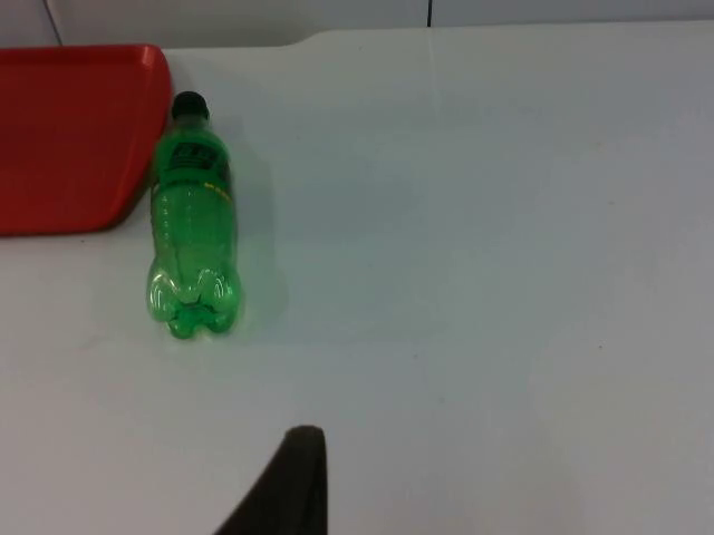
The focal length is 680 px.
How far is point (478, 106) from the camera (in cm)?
64.1
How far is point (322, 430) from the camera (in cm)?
42.8
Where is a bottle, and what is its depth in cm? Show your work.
Position in the image: (194, 283)
Edges: (152, 215), (234, 215)
Size in pixels = 234 − 152 = 82 px
Physical size ≈ 5.8 cm
Distance = focal length × physical size ÷ size in pixels = 680 × 5.8 ÷ 82 = 48.1 cm
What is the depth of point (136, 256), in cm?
52.5
